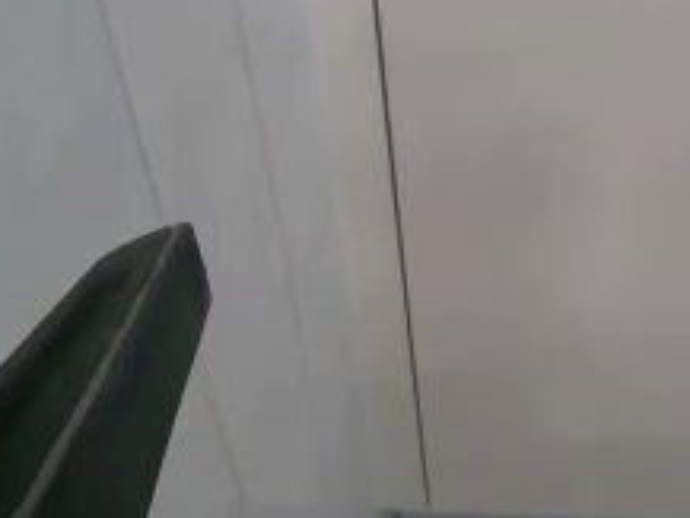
Say the depth of the surface at <230, 179>.
Answer: 15.3 in.
Which is further off, the surface at <682, 39> or the surface at <42, 182>?
Answer: The surface at <682, 39>.
Where along the depth axis is the surface at <290, 281>, counting from the camera?
Answer: 18.9 in.
Estimate the distance between the camera and the surface at <275, 68>.
Answer: 17.3 in.
the surface at <236, 433> or the surface at <364, 475> nearer to camera
Answer: The surface at <236, 433>.
Distance of the surface at <364, 475> relative to the surface at <236, 433>?
Answer: 11.4 in.
